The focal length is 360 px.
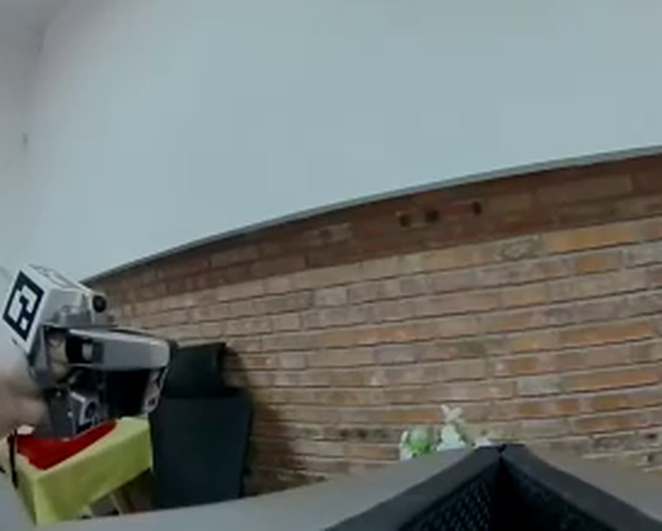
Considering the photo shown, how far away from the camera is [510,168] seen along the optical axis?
2.174 feet

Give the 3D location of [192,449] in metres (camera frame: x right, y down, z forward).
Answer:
(-0.498, 0.594, 1.247)

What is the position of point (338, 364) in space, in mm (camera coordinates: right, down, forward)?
(12, 289, 1102)

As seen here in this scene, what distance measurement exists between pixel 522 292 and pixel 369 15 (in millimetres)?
770

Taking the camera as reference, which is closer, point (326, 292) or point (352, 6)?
point (352, 6)

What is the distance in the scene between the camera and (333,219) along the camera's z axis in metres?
1.07

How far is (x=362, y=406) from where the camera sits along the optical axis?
1.07 meters

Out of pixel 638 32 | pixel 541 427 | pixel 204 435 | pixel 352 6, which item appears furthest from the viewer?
pixel 204 435

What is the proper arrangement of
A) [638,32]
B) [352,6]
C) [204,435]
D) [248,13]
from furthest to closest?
[204,435] > [248,13] > [352,6] > [638,32]

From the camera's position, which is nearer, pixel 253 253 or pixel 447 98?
pixel 447 98

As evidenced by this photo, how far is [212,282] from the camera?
1389mm

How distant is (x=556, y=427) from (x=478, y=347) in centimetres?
29.2

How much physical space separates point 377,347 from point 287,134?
1.986 feet

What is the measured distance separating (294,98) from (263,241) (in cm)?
46.0

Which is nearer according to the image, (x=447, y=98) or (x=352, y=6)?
(x=447, y=98)

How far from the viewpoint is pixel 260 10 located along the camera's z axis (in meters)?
1.00

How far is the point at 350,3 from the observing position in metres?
0.84

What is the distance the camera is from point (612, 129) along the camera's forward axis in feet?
1.75

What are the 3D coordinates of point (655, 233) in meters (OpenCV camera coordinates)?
(0.696, -0.076, 0.588)

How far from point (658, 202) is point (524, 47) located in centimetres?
46.4

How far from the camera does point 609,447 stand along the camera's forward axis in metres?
0.67

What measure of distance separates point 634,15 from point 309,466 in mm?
1556

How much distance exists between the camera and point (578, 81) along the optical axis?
0.56 m
